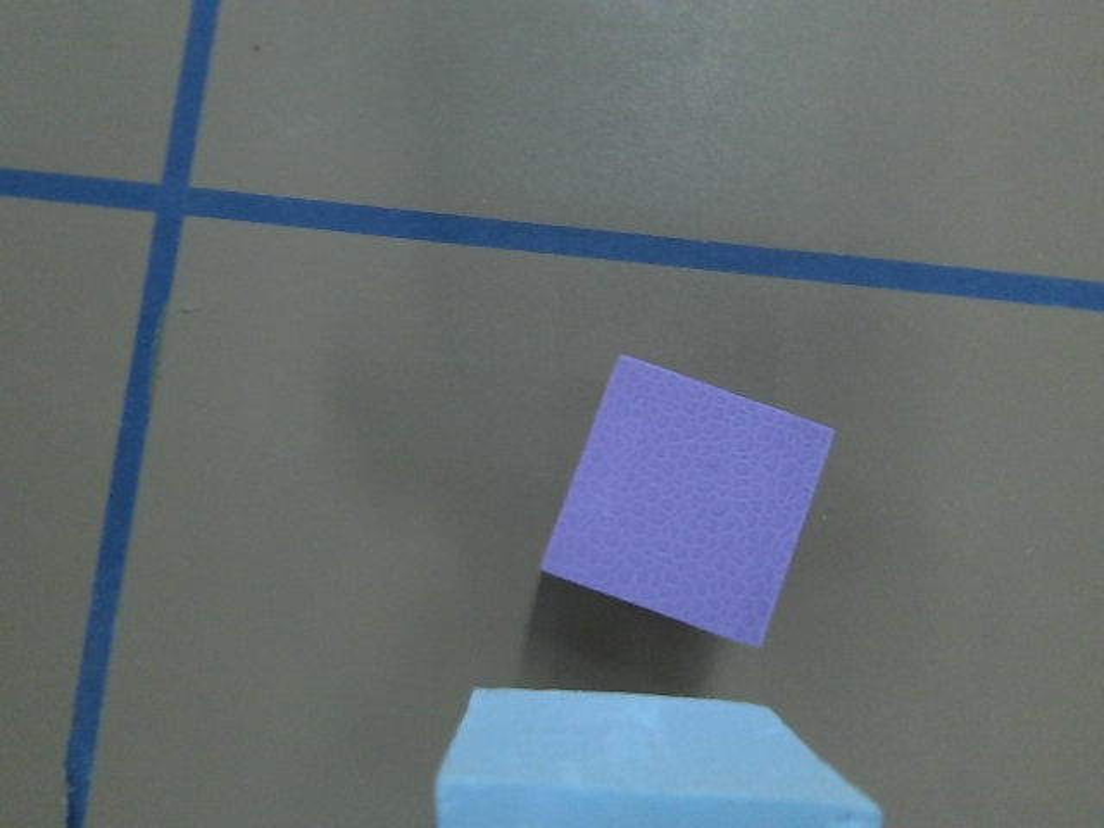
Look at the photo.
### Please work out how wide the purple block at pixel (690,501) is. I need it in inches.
2.4 in

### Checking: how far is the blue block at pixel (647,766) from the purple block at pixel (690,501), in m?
0.104 m

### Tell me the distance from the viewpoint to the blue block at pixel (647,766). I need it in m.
0.115 m

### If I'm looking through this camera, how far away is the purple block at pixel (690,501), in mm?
212 mm

